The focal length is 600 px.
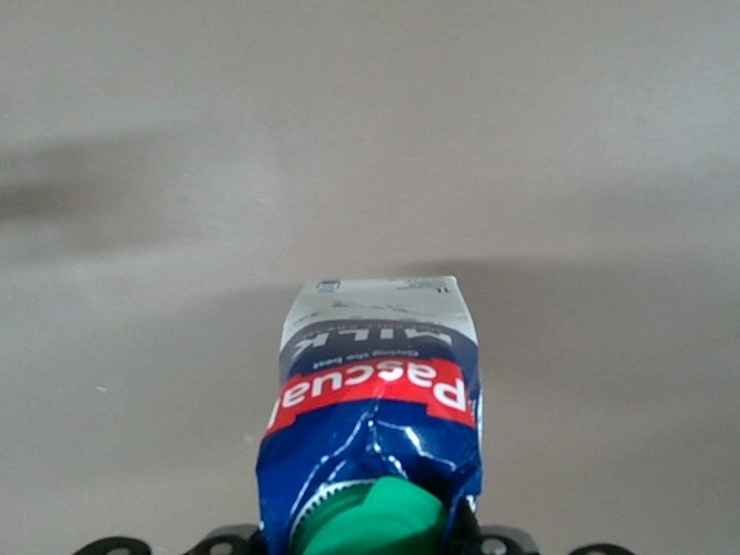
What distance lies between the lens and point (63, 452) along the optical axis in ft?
1.455

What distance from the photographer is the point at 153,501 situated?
445 mm

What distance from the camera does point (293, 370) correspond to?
15.6 centimetres

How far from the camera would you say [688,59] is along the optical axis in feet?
1.243

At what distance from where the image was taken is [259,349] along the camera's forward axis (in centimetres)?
42.4

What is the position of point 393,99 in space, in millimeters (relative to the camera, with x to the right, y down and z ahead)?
(16, -116, 395)

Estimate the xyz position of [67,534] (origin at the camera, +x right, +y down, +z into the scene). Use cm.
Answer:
(-22.4, 19.1, 45.3)

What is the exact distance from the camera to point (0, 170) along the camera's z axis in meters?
0.418

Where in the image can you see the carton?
(372,446)

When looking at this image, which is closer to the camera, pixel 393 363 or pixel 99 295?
pixel 393 363

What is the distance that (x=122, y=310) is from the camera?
1.399ft

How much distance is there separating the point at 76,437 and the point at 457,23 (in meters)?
0.390

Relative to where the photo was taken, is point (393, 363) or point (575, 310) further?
point (575, 310)

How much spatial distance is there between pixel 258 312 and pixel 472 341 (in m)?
0.268

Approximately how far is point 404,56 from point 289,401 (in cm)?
30.6

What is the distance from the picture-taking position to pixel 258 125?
15.87 inches

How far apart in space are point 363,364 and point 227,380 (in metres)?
0.304

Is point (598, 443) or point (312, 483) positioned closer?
point (312, 483)
